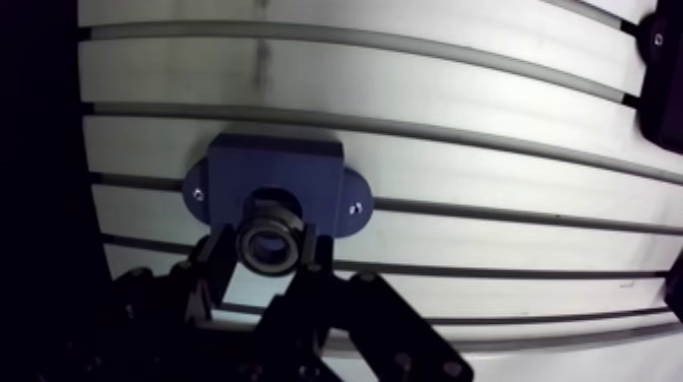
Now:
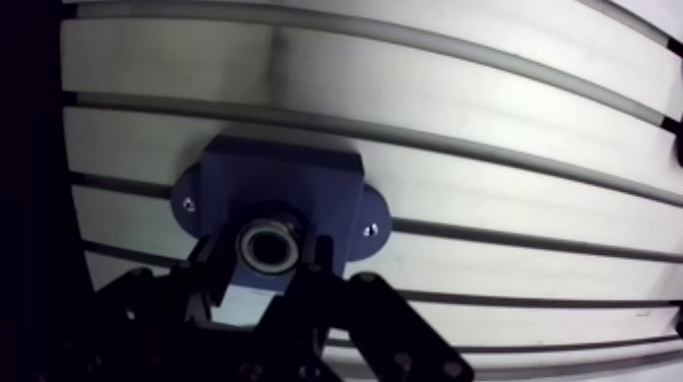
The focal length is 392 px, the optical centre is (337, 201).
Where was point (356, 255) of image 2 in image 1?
[343, 231]
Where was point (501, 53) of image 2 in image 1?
[459, 47]
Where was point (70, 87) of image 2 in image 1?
[88, 99]
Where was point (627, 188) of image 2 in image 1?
[595, 162]
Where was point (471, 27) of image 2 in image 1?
[429, 27]
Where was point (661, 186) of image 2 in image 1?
[629, 159]
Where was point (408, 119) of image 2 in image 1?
[379, 110]
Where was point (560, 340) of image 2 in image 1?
[546, 311]
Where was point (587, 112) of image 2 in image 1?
[546, 93]
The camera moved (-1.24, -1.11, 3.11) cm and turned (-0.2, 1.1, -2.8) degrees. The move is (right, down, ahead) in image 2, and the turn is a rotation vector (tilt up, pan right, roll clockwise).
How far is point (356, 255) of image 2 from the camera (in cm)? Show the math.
Match in image 1: (343, 231)
Lens distortion: small
Corrected for the turn = (343, 231) rotated by (0.2, -1.1, 2.8) degrees = (334, 230)
Disparity in y = 230 - 255 = -25 px
Pixels from centre = 230 - 201 = 29 px
Depth = (focal length × move down - pixels from centre × move ahead) / disparity = (392 × (-1.11) - 29 × 3.11) / (-25) = (-435.12 - 90.19) / (-25) = -525.31 / (-25) = 21.0 cm
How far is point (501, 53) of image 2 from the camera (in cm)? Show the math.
Match in image 1: (459, 47)
Lens distortion: too large to triangulate
Estimated depth ≈ 17.6 cm
